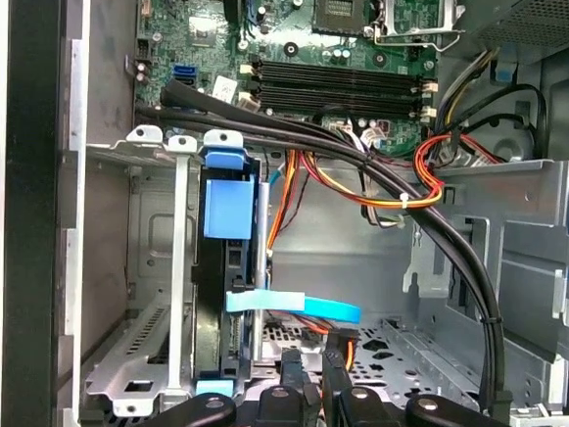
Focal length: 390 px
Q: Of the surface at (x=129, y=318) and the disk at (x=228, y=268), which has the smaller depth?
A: the disk at (x=228, y=268)
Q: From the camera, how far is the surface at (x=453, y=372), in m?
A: 0.250 m
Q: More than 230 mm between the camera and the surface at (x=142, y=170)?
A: yes
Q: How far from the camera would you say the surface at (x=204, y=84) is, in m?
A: 0.306 m
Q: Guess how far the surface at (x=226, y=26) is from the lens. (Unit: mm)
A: 307 mm
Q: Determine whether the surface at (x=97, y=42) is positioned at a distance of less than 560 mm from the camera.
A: yes
